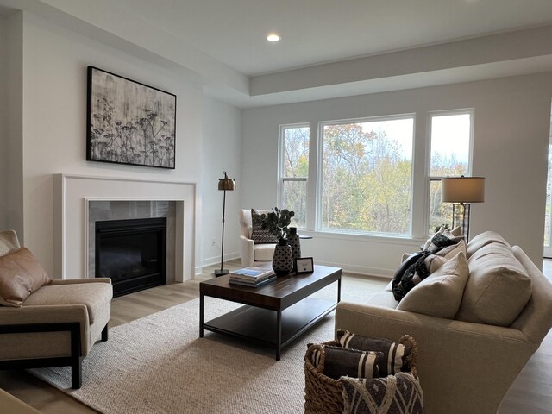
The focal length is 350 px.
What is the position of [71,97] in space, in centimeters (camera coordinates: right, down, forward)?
(-195, -104, 332)

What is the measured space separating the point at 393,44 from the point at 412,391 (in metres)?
3.88

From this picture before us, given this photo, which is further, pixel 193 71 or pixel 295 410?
pixel 193 71

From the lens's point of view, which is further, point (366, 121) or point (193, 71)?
point (366, 121)

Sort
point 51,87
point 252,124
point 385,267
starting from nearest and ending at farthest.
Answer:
point 51,87 → point 385,267 → point 252,124

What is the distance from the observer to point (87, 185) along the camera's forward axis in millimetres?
3402

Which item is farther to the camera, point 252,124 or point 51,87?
point 252,124

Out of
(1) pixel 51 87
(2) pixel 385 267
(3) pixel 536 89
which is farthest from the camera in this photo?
(2) pixel 385 267

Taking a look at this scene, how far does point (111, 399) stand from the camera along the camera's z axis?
78.1 inches

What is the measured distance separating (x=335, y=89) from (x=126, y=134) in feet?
9.29

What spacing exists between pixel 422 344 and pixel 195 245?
3519 millimetres

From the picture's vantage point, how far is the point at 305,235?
5.70 metres

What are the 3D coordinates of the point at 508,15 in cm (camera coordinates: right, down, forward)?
(225, -186, 338)

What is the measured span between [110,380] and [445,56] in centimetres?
450

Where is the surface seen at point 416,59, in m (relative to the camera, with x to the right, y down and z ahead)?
(1.68, -1.77, 4.18)

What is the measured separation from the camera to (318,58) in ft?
14.9

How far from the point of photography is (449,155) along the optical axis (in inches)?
186

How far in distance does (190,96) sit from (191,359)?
3430 millimetres

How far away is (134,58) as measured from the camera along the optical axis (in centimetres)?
387

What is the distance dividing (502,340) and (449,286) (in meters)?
0.29

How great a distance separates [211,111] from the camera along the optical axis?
5512 millimetres

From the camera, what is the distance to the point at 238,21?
142 inches

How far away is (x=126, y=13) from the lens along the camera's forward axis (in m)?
3.44
